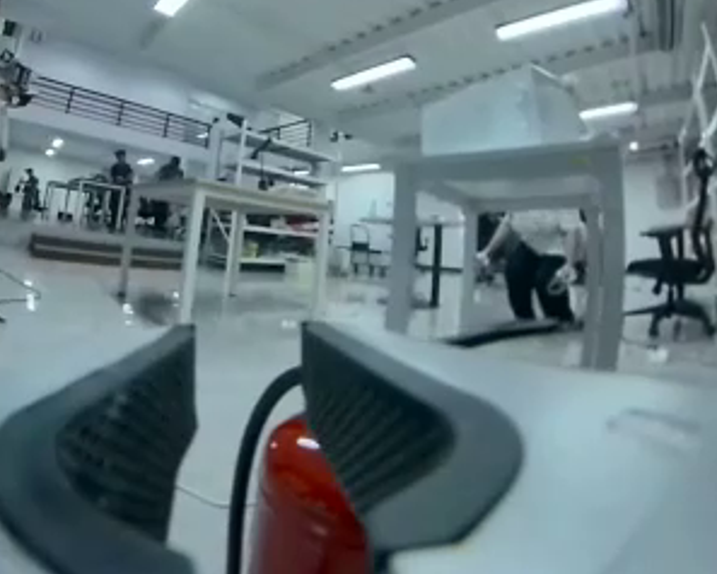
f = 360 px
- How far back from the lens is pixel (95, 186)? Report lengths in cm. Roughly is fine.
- 360 centimeters
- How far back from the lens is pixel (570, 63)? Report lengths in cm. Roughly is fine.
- 390 centimeters
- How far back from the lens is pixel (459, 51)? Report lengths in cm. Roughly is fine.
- 372 centimeters
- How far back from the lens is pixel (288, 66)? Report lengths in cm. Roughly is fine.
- 408 centimeters
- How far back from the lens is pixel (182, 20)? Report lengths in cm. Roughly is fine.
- 283 centimeters
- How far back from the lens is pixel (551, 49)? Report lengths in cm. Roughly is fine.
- 364 centimeters
